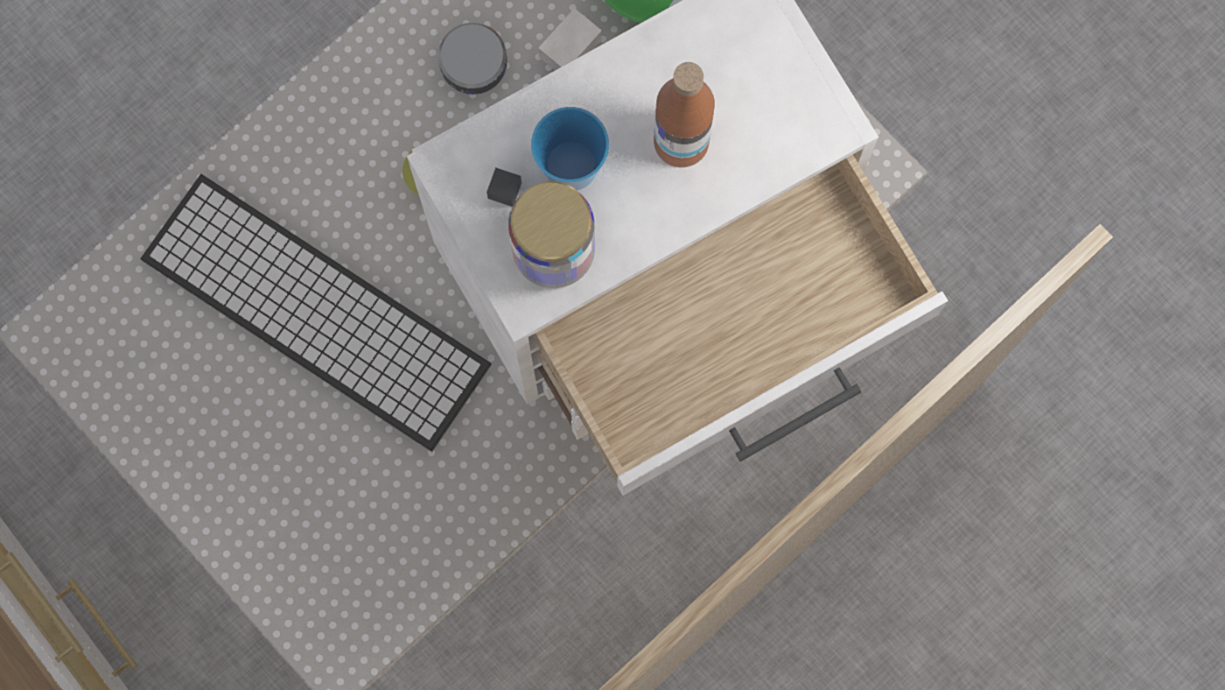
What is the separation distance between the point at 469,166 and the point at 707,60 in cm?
28.2

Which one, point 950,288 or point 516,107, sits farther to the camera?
point 950,288

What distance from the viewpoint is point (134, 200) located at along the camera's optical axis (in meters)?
3.597

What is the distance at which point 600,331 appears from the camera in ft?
8.593

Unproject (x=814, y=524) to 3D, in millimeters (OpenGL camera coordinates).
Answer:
(243, -217, -2875)

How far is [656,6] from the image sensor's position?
9.871 ft

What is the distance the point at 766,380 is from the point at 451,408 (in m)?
0.469

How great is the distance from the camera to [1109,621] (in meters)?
3.479

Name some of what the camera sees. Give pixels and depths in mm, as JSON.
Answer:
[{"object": "block", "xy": [570, 40], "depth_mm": 2964}, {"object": "jar", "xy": [552, 235], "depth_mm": 2410}]

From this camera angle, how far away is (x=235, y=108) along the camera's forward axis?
3.624 metres

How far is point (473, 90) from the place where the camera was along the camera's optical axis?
2.971 meters

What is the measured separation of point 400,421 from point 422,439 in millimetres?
34

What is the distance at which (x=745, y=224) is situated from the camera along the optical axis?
2.642m

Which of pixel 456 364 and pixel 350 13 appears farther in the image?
pixel 350 13

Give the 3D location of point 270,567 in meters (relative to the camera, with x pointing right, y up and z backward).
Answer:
(-0.412, -0.269, -2.880)

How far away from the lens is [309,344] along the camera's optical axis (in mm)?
2917

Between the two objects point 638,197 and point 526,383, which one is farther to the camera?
point 526,383

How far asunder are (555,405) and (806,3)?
1018mm
